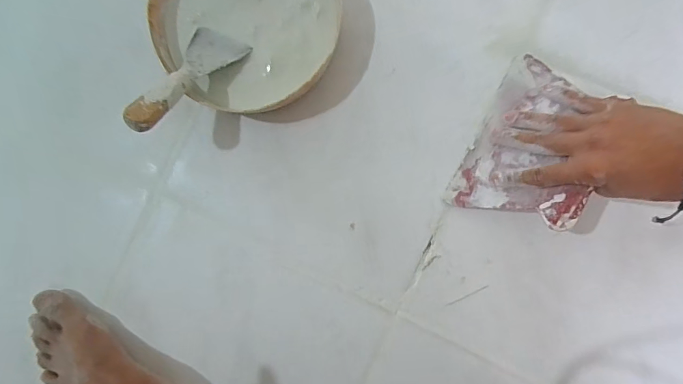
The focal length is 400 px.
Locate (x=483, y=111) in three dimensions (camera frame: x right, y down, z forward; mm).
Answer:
(150, -85, 423)

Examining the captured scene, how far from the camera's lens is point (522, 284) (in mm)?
419

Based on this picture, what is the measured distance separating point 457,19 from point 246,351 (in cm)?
42.7

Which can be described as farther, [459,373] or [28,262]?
[28,262]

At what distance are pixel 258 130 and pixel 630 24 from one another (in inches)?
16.00

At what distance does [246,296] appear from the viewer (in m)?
0.442

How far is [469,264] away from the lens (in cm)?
42.3

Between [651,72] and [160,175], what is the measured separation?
541 millimetres

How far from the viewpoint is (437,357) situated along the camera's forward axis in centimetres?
42.5

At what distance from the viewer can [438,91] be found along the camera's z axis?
43.1 centimetres

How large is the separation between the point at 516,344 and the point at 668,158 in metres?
0.223

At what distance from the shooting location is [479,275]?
0.423 metres

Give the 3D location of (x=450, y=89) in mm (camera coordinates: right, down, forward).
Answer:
(116, -110, 430)

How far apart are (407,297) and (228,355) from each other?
207mm

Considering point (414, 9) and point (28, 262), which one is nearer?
point (414, 9)

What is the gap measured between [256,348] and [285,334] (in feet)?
0.116

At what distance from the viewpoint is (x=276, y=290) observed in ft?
1.442

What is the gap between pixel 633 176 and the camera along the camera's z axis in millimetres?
333

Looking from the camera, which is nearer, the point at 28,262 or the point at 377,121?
the point at 377,121

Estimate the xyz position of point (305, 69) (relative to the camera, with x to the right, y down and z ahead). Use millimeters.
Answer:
(-39, -135, 442)

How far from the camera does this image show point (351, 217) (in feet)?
1.438
